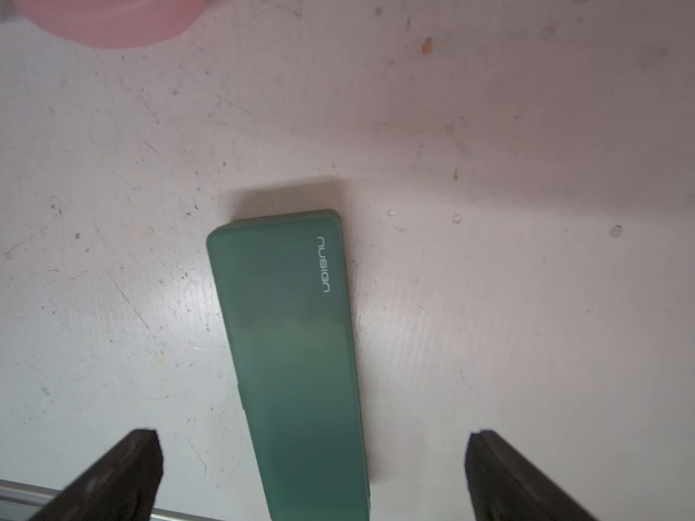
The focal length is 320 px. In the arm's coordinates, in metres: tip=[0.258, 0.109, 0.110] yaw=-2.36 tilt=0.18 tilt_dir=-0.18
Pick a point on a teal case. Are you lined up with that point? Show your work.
Teal case: pixel (278, 261)
Going straight down, the gripper lands at: (336, 321)
Offset right in the picture: about -0.030 m
Offset up in the picture: about 0.030 m
Picture right, in the arm's axes = (cos(yaw), sin(yaw)) = (cos(-2.36), sin(-2.36)) = (-0.710, -0.704)
Picture up, in the arm's axes = (-sin(yaw), cos(yaw)) = (0.704, -0.710)
Move = offset right * picture right + offset up * picture up = -0.030 * (-0.710, -0.704) + 0.030 * (0.704, -0.710) = (0.042, 0.000) m
New position = tip + move = (0.258, 0.109) + (0.042, 0.000) = (0.300, 0.109) m
Distance to move = sqrt(0.042^2 + 0.000^2) = 0.042 m
Lined up (within 0.02 m)? 0.042 >= 0.02, so no
